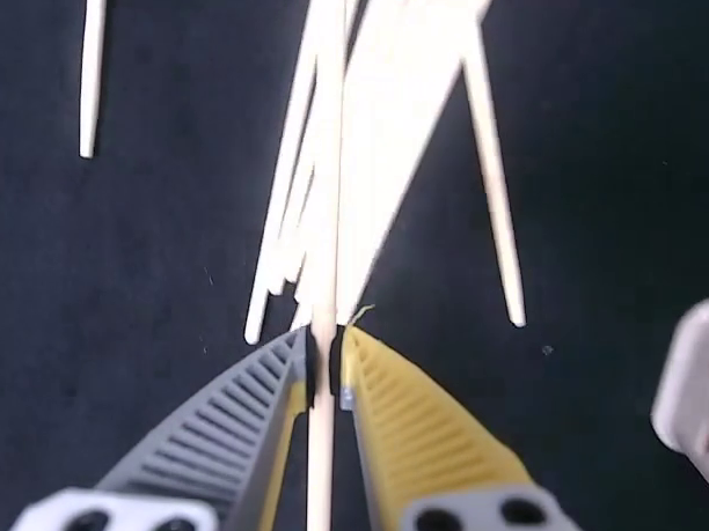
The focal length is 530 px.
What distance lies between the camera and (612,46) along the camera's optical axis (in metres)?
0.17

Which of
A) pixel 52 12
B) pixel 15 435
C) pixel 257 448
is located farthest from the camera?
pixel 15 435

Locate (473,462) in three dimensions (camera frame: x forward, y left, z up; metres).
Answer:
(0.089, -0.020, -0.033)

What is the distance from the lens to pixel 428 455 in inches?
3.57

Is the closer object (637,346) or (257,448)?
(257,448)

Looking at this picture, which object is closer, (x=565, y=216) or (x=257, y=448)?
(x=257, y=448)

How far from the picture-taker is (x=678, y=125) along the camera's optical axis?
18.2 centimetres

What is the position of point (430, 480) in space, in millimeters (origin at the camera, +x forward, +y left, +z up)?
(85, -12, -34)

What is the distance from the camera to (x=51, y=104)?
178 millimetres

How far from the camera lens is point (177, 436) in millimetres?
93

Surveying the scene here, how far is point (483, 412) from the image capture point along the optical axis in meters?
0.23

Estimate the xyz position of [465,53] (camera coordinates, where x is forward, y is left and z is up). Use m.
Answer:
(0.172, -0.036, 0.069)

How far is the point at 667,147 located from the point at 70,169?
0.21m

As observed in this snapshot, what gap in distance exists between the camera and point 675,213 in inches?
7.64

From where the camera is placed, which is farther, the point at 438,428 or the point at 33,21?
the point at 33,21

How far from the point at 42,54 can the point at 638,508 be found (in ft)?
1.00

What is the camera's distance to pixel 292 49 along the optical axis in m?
0.17

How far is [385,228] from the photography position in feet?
0.64

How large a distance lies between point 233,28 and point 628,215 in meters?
0.15

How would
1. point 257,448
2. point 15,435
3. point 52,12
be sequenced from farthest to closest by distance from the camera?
point 15,435, point 52,12, point 257,448

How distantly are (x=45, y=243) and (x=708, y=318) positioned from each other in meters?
0.26

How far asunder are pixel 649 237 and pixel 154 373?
201 mm
